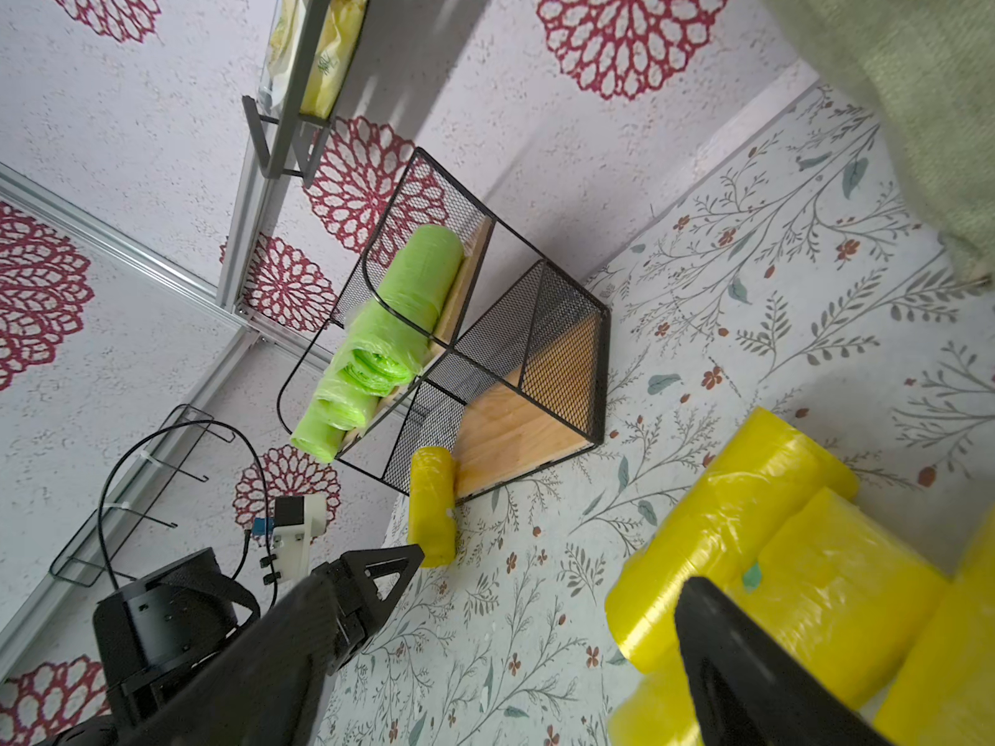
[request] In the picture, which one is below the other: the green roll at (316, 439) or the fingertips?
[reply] The fingertips.
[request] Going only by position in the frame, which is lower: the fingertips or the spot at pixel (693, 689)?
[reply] The spot at pixel (693, 689).
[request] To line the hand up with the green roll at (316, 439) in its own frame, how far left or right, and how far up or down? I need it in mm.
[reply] Left 215 millimeters, down 192 millimeters.
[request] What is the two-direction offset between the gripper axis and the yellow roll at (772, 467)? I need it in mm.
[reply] Right 123 millimeters, down 38 millimeters.
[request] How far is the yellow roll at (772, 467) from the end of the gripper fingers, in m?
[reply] About 0.158 meters.
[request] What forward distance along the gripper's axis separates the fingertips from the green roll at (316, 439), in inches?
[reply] About 12.7 inches.
